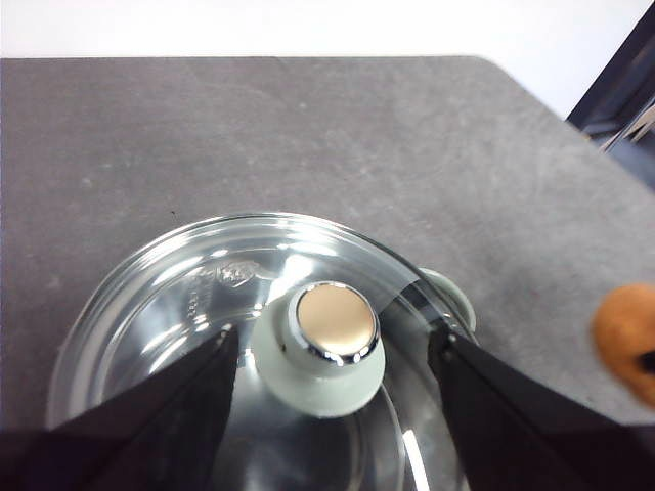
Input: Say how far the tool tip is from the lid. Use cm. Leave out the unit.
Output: 9.8
